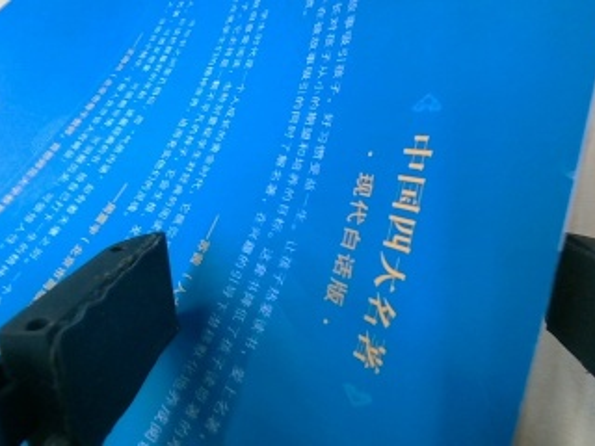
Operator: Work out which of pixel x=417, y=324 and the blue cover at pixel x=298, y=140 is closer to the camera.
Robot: Pixel x=417, y=324 and the blue cover at pixel x=298, y=140 differ in depth, and the closer of them is pixel x=417, y=324.
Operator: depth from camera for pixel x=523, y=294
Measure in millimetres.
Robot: From the viewpoint of this photo, pixel x=523, y=294 is 64 mm away.
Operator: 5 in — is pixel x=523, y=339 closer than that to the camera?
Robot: Yes
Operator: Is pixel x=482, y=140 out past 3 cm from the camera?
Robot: Yes
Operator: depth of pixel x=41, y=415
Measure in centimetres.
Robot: From the lens, pixel x=41, y=415 is about 5.2 cm away.
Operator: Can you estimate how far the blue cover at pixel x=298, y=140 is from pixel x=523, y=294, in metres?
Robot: The Euclidean distance from pixel x=523, y=294 to the blue cover at pixel x=298, y=140 measures 0.056 m.
